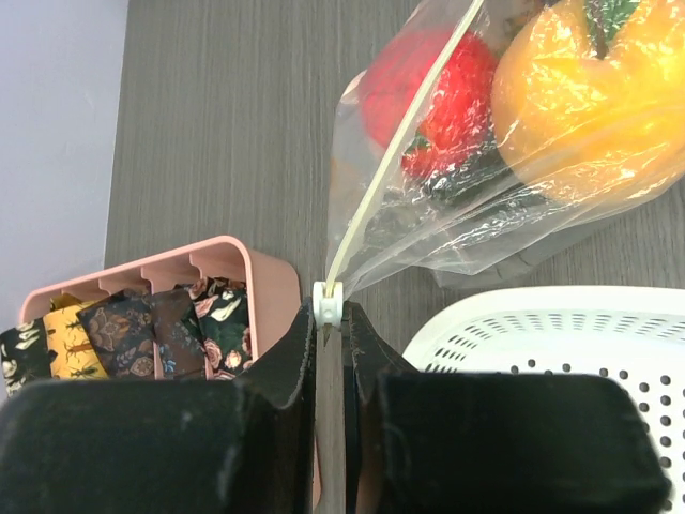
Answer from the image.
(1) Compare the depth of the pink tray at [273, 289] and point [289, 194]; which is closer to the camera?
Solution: pink tray at [273, 289]
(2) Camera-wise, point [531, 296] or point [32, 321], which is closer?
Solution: point [531, 296]
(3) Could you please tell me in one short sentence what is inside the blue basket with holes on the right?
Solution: The basket with holes is actually white, and the part in view looks empty.
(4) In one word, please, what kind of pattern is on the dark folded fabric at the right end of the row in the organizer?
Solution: Floral
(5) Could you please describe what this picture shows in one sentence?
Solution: A black gripper holds the slider of a clear zip bag containing red and orange fruit-like items, above a grey wood-grain surface with a pink divided organizer of folded patterned fabrics and a white perforated basket.
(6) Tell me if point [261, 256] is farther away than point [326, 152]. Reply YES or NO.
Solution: NO
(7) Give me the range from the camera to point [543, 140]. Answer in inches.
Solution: 5.5
